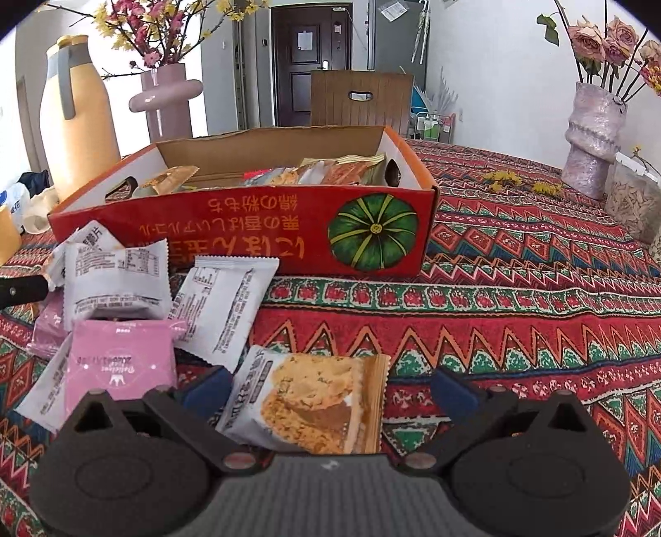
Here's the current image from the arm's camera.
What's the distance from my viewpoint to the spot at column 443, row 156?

501 mm

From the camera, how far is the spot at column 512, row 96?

901 mm

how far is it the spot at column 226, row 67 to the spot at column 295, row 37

1782 mm

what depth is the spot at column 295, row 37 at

3285 mm

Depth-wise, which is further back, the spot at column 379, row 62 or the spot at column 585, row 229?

the spot at column 379, row 62

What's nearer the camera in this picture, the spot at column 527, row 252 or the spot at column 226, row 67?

the spot at column 527, row 252

